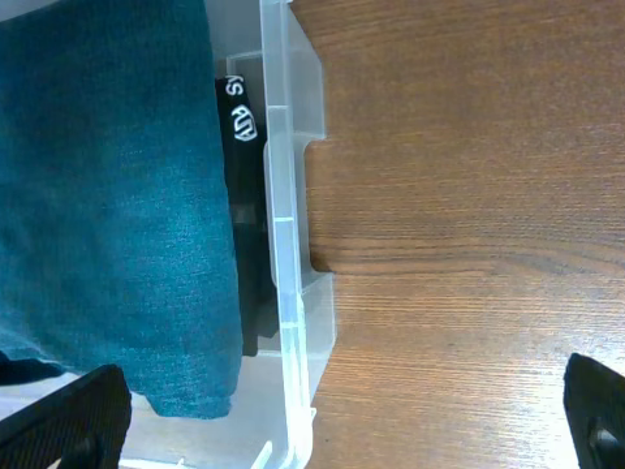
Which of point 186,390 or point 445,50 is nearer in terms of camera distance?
point 186,390

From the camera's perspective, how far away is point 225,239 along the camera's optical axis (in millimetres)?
233

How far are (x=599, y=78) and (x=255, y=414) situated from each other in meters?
0.36

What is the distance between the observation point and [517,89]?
0.28 metres

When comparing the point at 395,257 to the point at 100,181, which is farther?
the point at 395,257

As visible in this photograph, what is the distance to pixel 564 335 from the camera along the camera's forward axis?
11.44 inches

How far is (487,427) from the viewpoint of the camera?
1.027 ft

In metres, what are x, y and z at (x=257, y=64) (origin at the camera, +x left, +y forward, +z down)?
(0.042, 0.328, -0.132)

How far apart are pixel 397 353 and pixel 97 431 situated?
0.886 feet

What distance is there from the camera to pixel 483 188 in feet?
0.97

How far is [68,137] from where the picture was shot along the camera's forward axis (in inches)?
9.30

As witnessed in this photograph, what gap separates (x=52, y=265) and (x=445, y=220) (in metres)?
0.26

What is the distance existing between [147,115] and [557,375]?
31.6 centimetres

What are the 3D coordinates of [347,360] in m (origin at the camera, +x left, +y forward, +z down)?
(-0.028, 0.340, 0.101)

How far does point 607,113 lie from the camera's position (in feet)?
0.88

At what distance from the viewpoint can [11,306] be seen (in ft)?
0.90

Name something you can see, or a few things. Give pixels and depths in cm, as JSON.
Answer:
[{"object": "container wall", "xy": [287, 235], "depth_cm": 20.0}, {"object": "dark jeans", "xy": [98, 196], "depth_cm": 23.2}]

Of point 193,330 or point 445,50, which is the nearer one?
point 193,330
